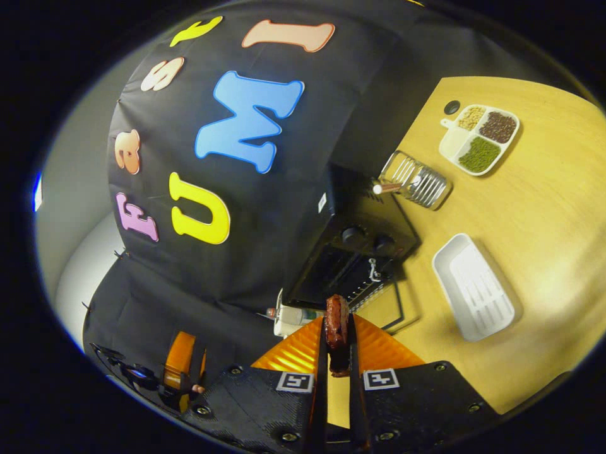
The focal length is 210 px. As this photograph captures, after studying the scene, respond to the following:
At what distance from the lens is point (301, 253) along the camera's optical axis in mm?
433

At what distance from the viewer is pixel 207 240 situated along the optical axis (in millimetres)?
804

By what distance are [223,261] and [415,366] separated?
89.4 centimetres

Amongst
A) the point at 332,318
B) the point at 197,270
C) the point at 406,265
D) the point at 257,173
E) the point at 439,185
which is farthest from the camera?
the point at 197,270

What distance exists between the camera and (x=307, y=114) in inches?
19.18

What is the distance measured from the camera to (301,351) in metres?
0.085

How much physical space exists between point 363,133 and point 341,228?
37.2cm

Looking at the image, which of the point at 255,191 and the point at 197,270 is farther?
the point at 197,270

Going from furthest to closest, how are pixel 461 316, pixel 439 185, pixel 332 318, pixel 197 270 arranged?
pixel 197 270
pixel 439 185
pixel 461 316
pixel 332 318

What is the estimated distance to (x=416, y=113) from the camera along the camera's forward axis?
1.403 ft

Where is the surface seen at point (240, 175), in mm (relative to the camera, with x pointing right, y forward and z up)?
(-209, 629, 191)

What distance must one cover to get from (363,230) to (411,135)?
0.380m

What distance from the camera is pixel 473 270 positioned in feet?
0.648

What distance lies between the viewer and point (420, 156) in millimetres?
397

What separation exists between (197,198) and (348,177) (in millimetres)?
568

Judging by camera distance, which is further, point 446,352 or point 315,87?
point 315,87

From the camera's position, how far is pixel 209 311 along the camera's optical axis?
88.9 centimetres

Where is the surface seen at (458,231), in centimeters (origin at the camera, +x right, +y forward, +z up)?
(24.6, 25.3, -0.6)

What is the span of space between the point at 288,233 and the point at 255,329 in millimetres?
631

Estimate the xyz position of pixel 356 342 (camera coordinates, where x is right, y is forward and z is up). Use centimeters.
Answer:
(2.6, 8.9, -7.0)

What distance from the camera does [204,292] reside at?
0.901 meters

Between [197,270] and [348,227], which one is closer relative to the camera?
[348,227]

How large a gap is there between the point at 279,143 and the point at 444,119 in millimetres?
450
